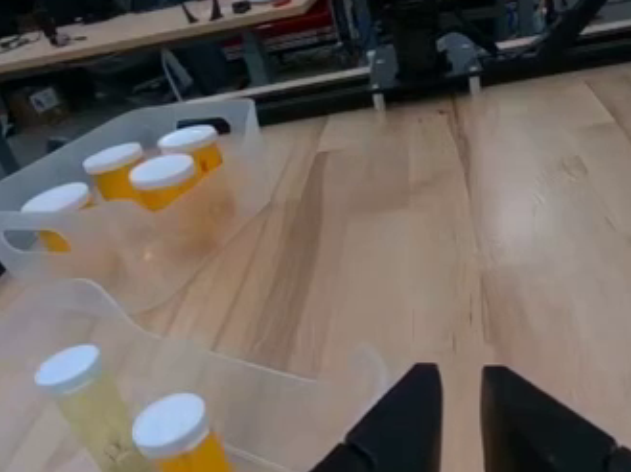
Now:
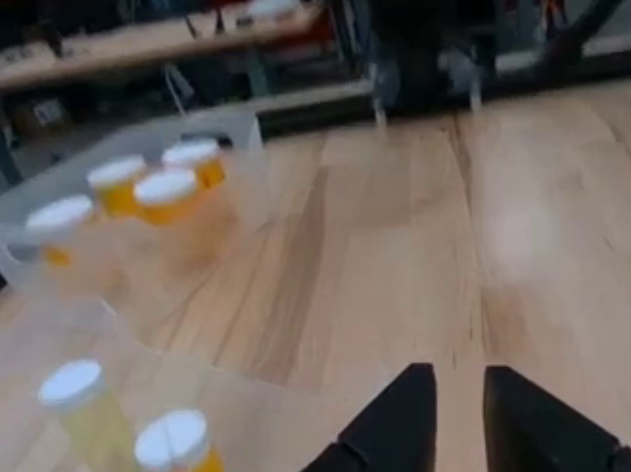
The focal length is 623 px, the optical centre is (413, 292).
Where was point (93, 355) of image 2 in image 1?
[91, 340]
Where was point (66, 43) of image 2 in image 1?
[61, 30]
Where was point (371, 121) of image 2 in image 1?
[369, 107]
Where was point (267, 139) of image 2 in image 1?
[264, 124]
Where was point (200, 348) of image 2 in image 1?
[198, 333]
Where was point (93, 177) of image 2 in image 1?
[89, 163]
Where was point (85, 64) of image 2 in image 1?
[81, 50]
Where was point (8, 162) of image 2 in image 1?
[4, 149]
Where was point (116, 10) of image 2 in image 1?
out of view
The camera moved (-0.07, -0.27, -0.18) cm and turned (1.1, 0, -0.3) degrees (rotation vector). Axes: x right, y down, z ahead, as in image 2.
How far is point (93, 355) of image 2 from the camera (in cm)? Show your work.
Match in image 1: (91, 340)
Lens distortion: small
Corrected for the turn = (91, 340) rotated by (-1.1, 0, 0.3) degrees = (90, 350)
Parallax in y = 350 - 355 = -5 px, too small to triangulate
Depth ~ 39.6 cm
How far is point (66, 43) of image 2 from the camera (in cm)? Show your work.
Match in image 1: (61, 30)
Lens distortion: small
Corrected for the turn = (61, 30) rotated by (-1.1, 0, 0.3) degrees = (65, 42)
Parallax in x = 65 - 66 = -1 px, too small to triangulate
Depth ~ 271.7 cm
